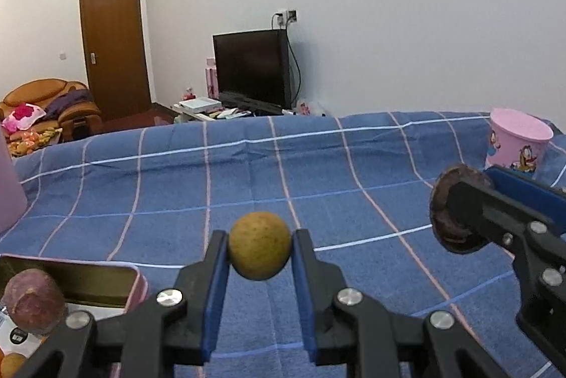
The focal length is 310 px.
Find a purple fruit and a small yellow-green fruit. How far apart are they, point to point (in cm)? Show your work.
Purple fruit: pixel (33, 297), depth ≈ 14.8 cm
Small yellow-green fruit: pixel (258, 236), depth ≈ 10.7 cm
Offset across the image ≈ 16.4 cm
Depth offset = 14.8 − 10.7 = 4.1 cm
Distance = √(offset across the image² + depth offset²) = √(16.4² + 4.1²) = 16.9 cm
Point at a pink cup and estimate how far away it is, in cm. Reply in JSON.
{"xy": [518, 143], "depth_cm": 27.9}
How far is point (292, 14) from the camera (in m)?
1.564
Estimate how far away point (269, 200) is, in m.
0.336
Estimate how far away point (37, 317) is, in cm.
14.6
